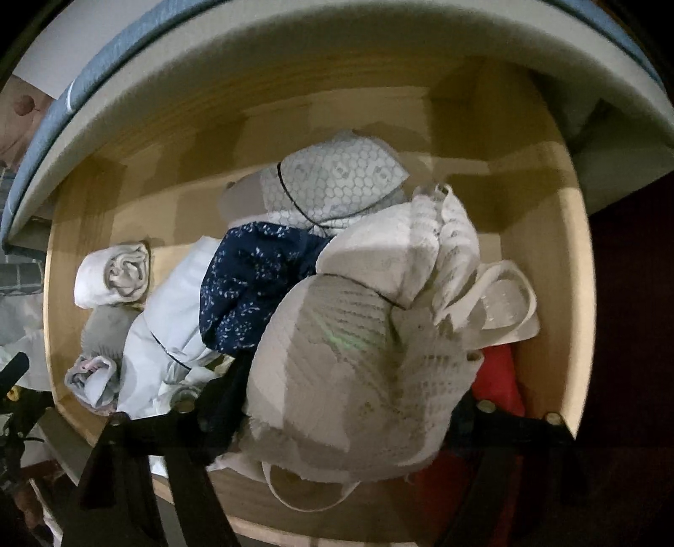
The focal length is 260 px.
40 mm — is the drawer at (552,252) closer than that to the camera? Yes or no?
No
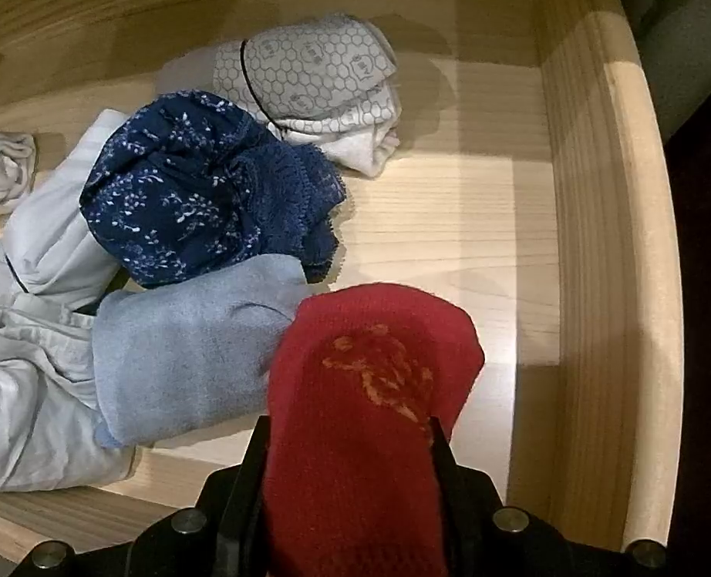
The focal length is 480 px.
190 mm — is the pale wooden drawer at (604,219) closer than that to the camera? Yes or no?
Yes
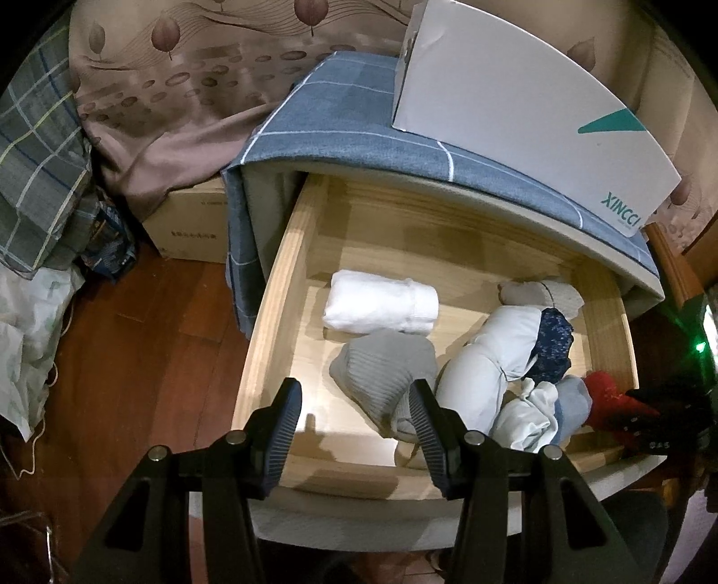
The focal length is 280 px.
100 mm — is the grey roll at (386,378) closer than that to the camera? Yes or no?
No
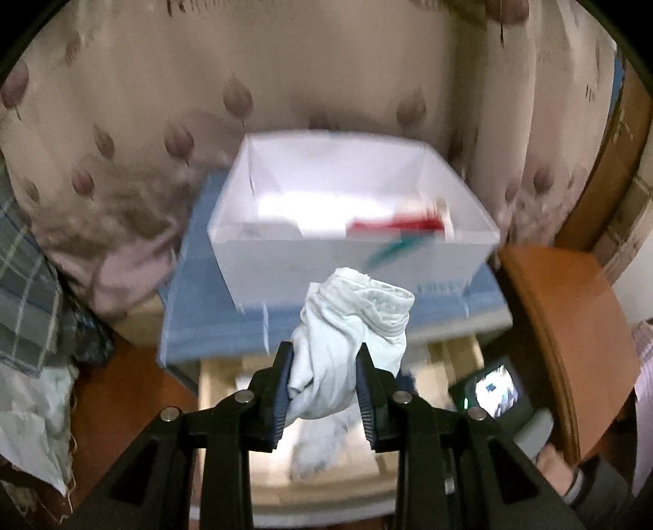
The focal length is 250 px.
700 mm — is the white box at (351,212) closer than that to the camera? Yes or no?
Yes
